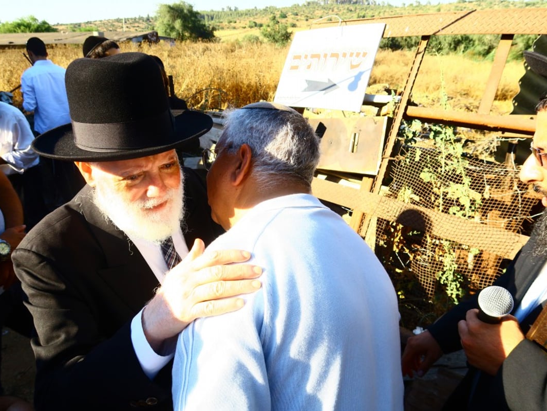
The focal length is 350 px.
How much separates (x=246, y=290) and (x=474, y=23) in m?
2.73

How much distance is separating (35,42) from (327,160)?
5.18 metres

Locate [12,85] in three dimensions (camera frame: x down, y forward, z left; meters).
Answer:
(-4.31, 12.73, 9.41)

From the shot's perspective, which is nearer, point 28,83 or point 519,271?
point 519,271

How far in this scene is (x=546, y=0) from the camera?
27357mm

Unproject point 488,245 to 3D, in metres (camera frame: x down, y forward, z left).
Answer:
(0.28, 2.47, -1.50)

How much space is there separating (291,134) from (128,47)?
17408 mm

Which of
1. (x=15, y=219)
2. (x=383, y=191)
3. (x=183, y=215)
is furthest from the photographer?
(x=383, y=191)

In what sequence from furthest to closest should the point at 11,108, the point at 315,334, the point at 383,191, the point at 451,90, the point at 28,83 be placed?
the point at 451,90 → the point at 28,83 → the point at 11,108 → the point at 383,191 → the point at 315,334

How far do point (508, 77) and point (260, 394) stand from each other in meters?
17.4

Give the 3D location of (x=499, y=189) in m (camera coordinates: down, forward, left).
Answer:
(-0.13, 2.81, -1.79)

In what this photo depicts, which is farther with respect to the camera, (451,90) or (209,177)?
(451,90)

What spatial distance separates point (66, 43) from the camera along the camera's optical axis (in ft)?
76.2

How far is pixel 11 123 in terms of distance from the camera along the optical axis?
12.5ft

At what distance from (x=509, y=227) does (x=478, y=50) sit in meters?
21.7

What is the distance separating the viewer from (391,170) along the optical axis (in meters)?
3.17

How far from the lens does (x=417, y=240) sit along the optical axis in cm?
321

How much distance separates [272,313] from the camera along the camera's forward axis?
3.07 ft

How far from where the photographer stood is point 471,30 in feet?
8.53

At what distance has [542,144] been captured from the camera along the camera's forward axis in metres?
1.59

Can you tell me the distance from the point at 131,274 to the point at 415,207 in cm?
201

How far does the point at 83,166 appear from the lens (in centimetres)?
171

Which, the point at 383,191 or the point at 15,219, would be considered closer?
the point at 15,219
